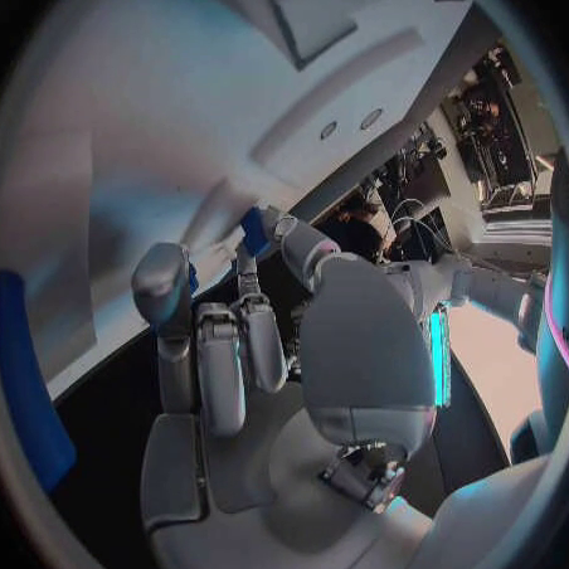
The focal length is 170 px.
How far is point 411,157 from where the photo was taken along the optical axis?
36.42 inches

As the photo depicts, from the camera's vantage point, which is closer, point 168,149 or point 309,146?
point 168,149

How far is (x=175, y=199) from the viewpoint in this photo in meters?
0.067

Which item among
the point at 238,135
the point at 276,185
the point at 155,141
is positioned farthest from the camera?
the point at 276,185

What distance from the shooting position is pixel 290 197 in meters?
0.182

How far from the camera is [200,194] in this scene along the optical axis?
0.080 meters

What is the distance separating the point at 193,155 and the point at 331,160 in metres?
0.143

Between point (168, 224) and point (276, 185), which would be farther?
point (276, 185)

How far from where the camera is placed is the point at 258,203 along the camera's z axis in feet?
0.463

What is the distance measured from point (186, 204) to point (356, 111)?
0.377 feet

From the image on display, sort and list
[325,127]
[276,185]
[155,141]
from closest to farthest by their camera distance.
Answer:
[155,141]
[325,127]
[276,185]

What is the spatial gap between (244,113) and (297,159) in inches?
2.24

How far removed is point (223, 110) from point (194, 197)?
4.2 centimetres

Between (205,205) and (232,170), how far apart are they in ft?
0.079

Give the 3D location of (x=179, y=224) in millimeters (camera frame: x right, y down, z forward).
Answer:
(-61, -28, 85)

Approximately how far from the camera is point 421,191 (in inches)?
36.47

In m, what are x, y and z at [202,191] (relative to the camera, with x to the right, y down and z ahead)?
(-0.044, -0.039, 0.079)

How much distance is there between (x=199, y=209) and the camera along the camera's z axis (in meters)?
0.090

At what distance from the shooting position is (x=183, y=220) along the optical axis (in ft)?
0.282

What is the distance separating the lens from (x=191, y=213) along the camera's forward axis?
87 mm

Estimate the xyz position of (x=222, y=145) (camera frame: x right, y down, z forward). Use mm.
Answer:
(-27, -49, 62)

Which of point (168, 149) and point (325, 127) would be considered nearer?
point (168, 149)

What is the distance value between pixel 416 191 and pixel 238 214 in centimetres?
138.9
